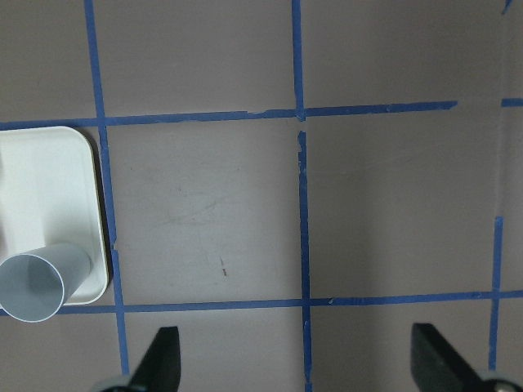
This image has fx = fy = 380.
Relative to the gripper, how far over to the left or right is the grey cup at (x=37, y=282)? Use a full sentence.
With respect to the gripper tips, the lateral displacement of the grey cup at (x=37, y=282) is 28.6 cm left.

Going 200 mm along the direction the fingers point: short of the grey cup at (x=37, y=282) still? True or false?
True

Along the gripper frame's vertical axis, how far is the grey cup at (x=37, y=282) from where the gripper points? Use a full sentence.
The up/down offset of the grey cup at (x=37, y=282) from the tool axis, in the gripper's own frame, is 7.9 cm down.

